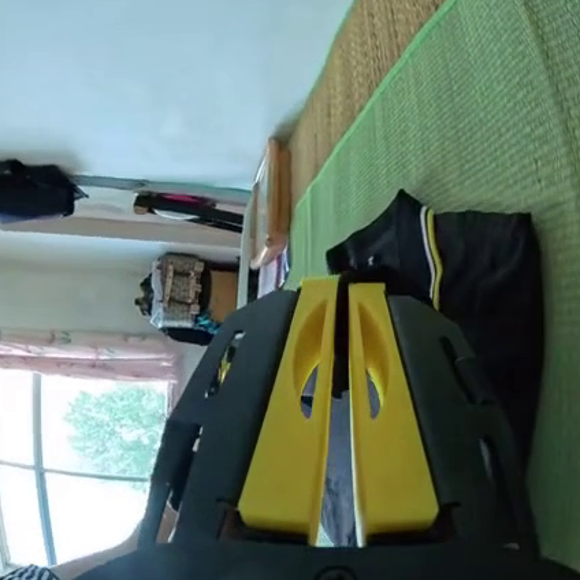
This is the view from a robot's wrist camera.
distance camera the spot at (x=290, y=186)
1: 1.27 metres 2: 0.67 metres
1
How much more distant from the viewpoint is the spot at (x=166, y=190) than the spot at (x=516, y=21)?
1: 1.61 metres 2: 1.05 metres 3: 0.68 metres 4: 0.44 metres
1
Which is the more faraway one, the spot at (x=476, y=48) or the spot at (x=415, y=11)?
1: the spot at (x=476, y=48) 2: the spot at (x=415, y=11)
2
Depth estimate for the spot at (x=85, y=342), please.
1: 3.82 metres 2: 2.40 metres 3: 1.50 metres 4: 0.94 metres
1
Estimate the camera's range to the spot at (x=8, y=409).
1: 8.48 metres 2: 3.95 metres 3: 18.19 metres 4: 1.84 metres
2
